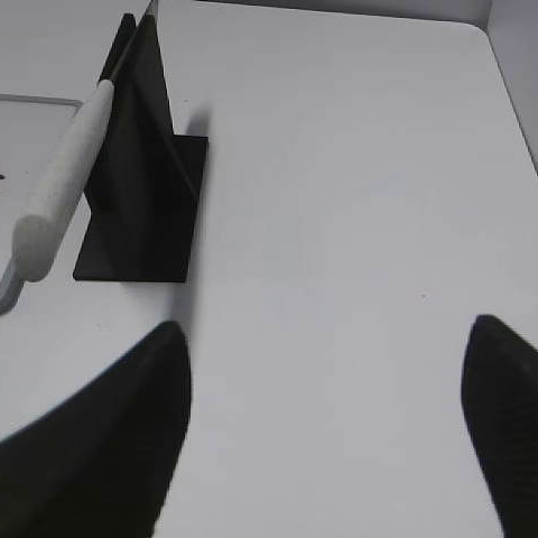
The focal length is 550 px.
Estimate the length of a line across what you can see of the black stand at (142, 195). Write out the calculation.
True size: about 17.1 cm
Edges: (130, 280), (161, 63)
Apparent size = sqrt((161 - 130)^2 + (280 - 63)^2) = 219 px
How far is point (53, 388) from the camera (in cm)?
34.4
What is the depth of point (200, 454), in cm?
32.9
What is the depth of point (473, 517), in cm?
32.3
